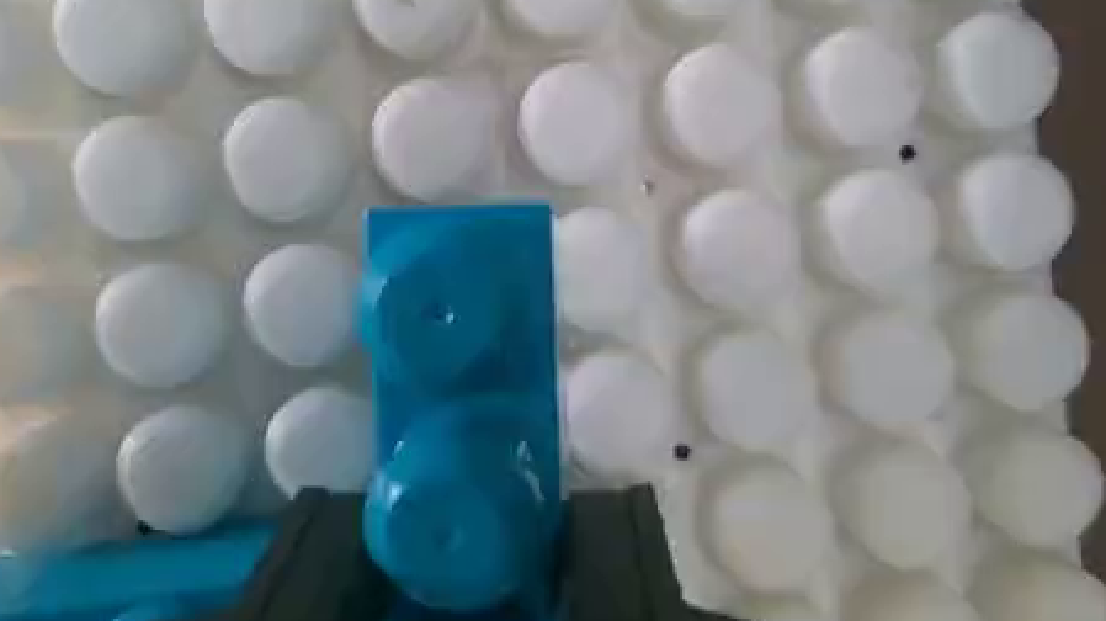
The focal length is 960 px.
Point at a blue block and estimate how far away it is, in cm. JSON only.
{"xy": [456, 287], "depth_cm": 13.1}
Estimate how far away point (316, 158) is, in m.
0.202
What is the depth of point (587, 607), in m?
0.111
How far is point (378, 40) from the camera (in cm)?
20.3
